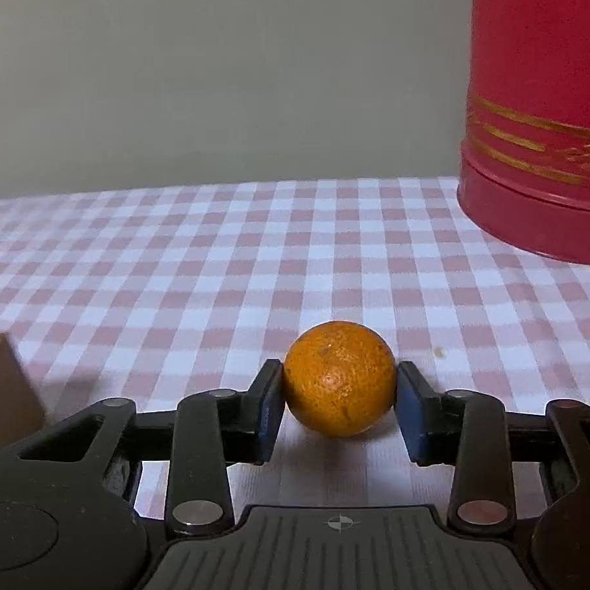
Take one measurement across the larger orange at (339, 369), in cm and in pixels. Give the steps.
Actual span ≈ 3.6 cm
Edge pixels: (339, 321), (339, 436)
Span in pixels = 436 - 321 = 115 px
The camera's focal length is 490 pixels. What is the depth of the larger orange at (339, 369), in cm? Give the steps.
Depth = focal length × actual span / span in pixels = 490 × 3.6 / 115 = 15.3 cm
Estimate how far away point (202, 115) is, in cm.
37.7
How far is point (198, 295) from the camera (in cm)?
24.4
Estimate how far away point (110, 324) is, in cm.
22.4
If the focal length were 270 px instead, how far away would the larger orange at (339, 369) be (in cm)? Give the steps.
Depth = focal length × actual span / span in pixels = 270 × 3.6 / 115 = 8.5 cm
